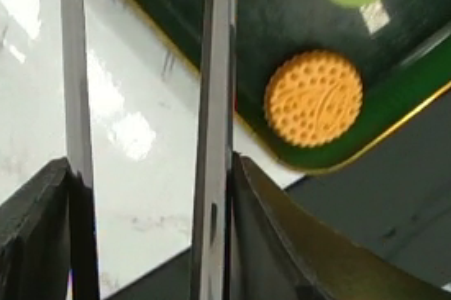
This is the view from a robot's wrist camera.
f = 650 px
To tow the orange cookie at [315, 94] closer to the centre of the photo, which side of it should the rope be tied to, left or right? left
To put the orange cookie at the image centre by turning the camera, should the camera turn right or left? right
